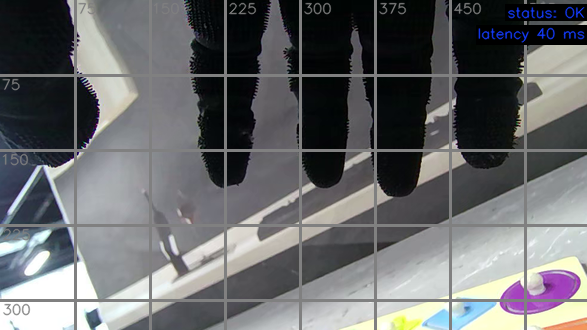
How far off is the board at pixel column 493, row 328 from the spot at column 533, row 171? 35.3 centimeters
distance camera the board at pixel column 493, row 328 18.5 centimeters
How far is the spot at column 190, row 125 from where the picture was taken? 79.7 centimeters
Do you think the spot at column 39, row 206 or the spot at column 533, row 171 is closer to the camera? The spot at column 533, row 171
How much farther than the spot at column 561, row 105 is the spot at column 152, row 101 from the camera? 44.0 centimeters
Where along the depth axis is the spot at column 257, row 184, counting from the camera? 70.6 centimeters
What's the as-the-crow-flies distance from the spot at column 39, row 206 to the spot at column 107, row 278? 425.3 centimeters
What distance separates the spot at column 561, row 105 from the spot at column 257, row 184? 54.2 centimeters
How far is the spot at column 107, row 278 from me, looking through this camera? 102.1 centimeters
